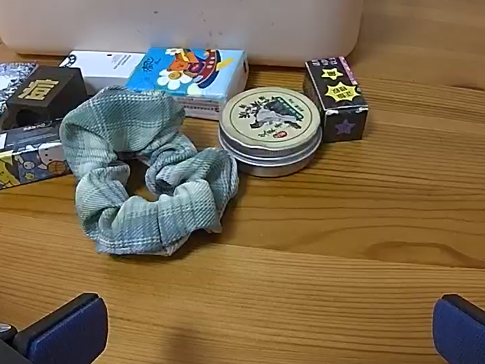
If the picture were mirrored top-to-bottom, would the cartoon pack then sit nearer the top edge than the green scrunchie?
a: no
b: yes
a
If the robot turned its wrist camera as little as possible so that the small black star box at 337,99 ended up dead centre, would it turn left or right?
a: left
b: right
b
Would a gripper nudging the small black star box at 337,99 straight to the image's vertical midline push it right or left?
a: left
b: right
a
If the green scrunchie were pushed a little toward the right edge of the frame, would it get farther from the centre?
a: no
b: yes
a
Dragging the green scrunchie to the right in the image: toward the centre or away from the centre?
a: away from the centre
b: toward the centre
b
